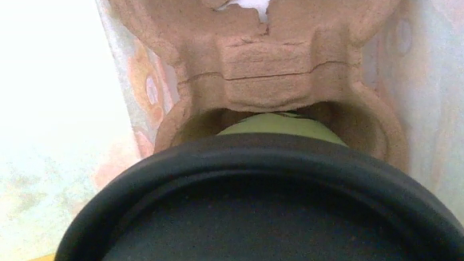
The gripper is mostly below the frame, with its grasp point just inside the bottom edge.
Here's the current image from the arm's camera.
the takeout coffee @ 271,232 left-right offset from the gripper axis (cm; count left as positive): -0.2
